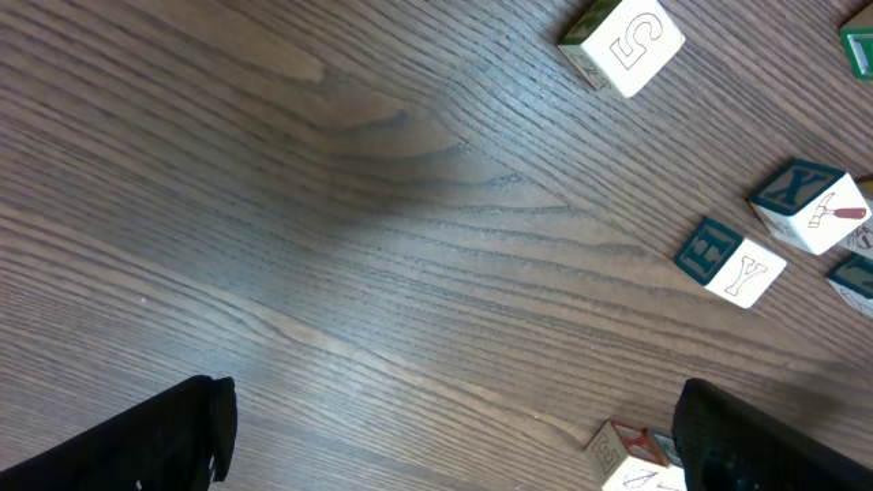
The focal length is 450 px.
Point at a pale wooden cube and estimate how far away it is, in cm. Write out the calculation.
Pixel: (810, 206)
Endpoints: (783, 168), (839, 241)
Size in pixels = √((839 − 783)² + (241 − 168)²) = 92 px
Physical size ≈ 4.3 cm
Distance = focal length × physical size / size in pixels = 450 × 4.3 / 92 = 21.0 cm
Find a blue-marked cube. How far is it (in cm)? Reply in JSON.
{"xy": [850, 277], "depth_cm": 24.5}
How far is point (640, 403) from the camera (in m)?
0.284
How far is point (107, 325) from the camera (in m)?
0.224
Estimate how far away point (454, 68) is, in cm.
19.2
